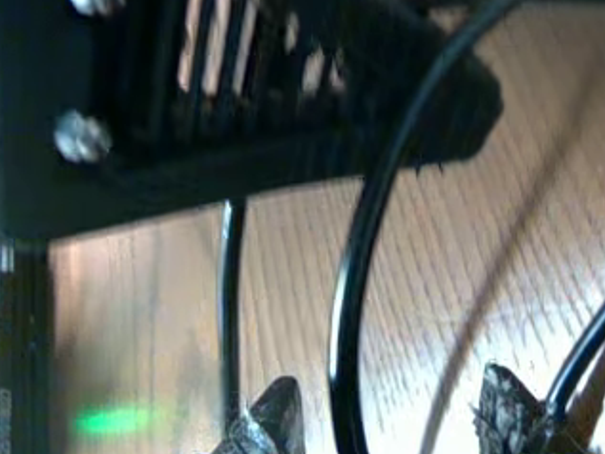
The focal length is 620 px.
How far does the camera sit from the black slotted housing located at (229, 63)? In cm, please. Digits only. Answer: 9.1
Which one is deeper in the image, the point at (35, 39) or the point at (596, 224)? Answer: point at (596, 224)
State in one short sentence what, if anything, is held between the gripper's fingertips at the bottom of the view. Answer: Nothing can be clearly seen held between the fingertips.
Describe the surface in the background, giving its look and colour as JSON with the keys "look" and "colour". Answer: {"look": "wood-like with fine lines", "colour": "light brown"}
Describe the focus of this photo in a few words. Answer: Blurry and soft overall
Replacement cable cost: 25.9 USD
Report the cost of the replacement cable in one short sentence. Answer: The replacement cable costs 25.9 USD.
